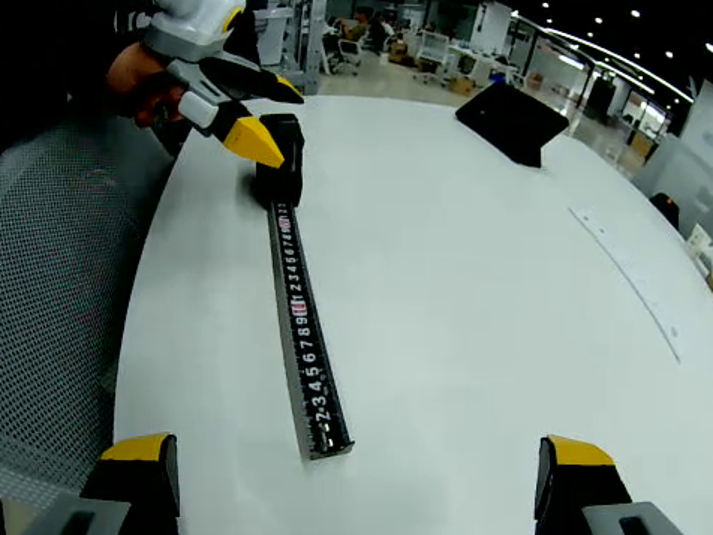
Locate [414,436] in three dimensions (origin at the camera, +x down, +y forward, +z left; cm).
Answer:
(10.7, 17.8, -3.7)

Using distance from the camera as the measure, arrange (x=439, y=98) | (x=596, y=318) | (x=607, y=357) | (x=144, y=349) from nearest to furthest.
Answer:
(x=144, y=349) → (x=607, y=357) → (x=596, y=318) → (x=439, y=98)

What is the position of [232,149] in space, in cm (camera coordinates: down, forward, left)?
(-9.6, 22.8, 9.8)

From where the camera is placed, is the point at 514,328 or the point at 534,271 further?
the point at 534,271

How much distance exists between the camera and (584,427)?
0.185 meters

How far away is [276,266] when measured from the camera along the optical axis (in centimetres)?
25.6

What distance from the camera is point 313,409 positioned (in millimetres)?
172

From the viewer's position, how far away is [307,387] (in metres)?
0.181

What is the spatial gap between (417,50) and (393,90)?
5.111 ft

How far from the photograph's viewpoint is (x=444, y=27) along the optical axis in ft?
14.478

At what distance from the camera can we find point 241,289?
240mm

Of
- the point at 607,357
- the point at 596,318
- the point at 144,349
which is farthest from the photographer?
the point at 596,318

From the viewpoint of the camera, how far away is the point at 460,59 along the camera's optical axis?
3.435 metres

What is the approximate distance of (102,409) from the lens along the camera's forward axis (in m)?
0.163

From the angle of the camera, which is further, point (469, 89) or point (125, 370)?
point (469, 89)

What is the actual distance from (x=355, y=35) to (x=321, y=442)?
511.1 cm

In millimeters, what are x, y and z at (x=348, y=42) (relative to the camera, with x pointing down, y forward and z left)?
(-3114, 3589, 116)

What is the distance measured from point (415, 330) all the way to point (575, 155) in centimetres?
75.4

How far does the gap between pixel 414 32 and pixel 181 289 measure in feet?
16.936

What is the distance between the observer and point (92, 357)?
178 millimetres

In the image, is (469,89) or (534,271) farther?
(469,89)

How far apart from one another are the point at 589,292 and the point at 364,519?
326 millimetres

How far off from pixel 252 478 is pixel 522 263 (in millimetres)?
312
